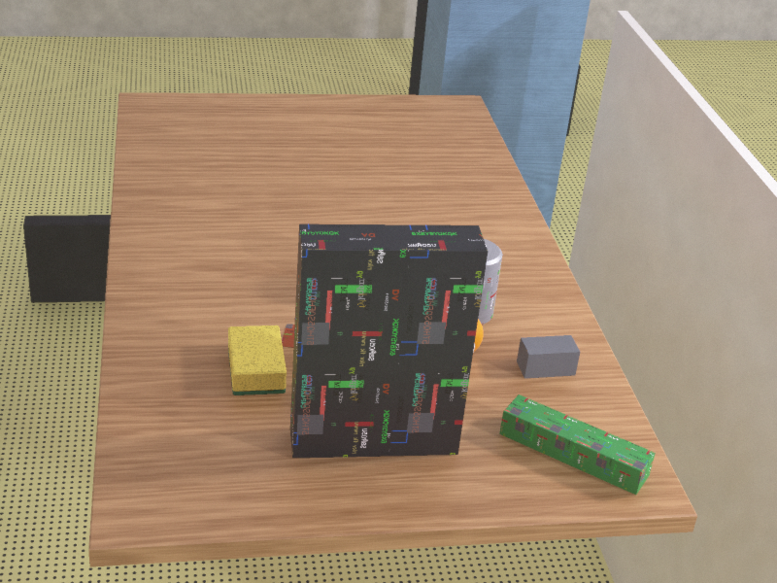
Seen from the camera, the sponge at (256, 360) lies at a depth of 5 feet.
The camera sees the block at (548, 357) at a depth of 5 feet.
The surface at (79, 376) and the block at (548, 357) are 5 feet apart.
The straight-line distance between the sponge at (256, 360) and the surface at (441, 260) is 1 foot.
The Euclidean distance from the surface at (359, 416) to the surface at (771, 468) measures 2 feet.
